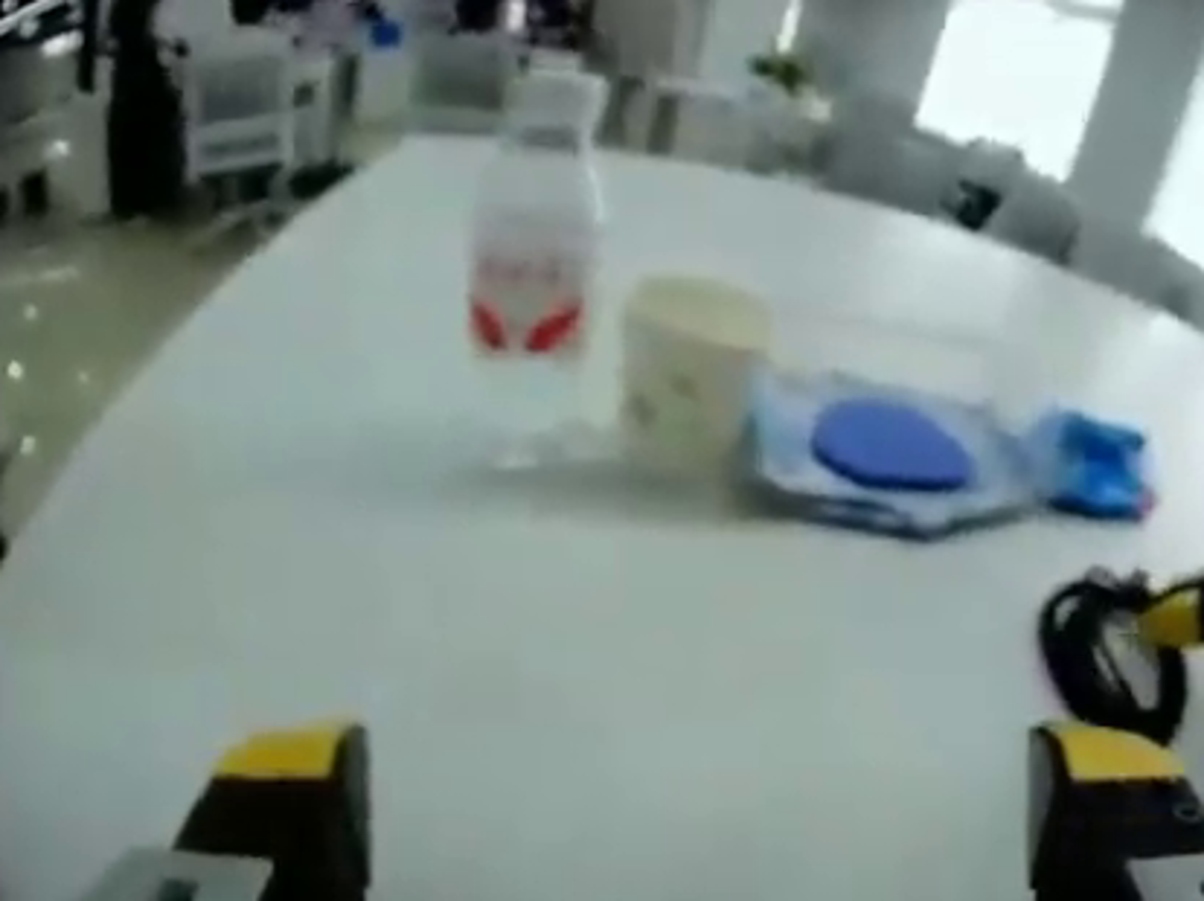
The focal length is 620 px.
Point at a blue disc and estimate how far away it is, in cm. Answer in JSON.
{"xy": [876, 443], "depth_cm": 34.1}
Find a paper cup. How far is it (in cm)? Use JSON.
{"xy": [696, 335], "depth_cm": 24.6}
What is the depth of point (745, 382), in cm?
26.5
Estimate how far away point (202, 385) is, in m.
0.272
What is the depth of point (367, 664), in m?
0.187
